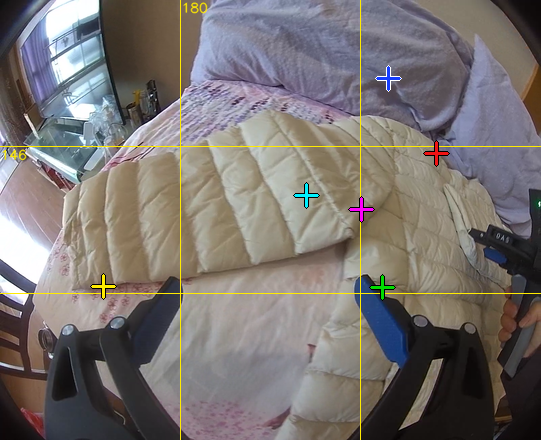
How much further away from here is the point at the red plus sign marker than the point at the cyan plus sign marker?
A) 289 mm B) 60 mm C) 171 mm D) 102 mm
D) 102 mm
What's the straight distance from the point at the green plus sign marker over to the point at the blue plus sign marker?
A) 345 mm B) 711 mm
A) 345 mm
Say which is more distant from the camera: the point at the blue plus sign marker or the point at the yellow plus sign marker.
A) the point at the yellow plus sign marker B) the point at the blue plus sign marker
B) the point at the blue plus sign marker
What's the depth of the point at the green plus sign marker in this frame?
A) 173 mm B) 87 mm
A) 173 mm
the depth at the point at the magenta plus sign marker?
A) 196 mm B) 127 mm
A) 196 mm
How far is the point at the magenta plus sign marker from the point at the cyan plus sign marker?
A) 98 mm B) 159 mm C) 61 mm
C) 61 mm
